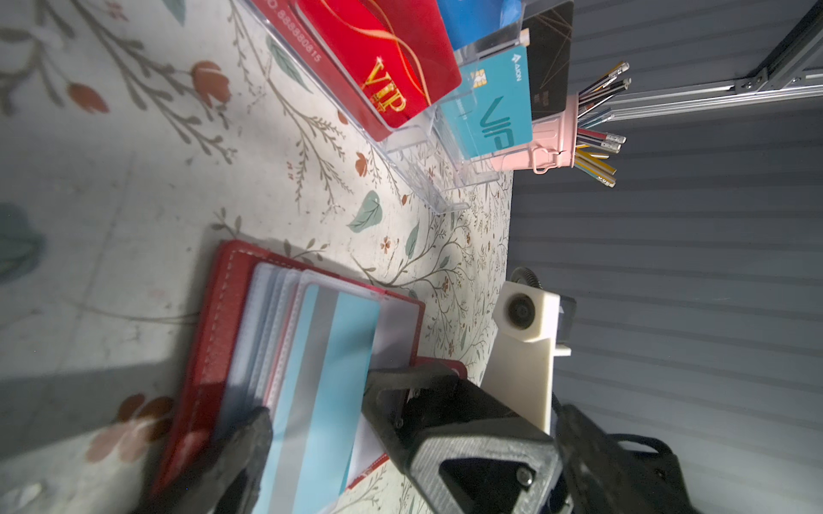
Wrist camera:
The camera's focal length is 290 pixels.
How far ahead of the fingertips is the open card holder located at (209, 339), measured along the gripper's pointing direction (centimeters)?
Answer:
0.6 centimeters
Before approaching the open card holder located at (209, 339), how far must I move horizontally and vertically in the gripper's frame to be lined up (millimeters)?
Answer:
60 millimeters to the left; 29 millimeters up
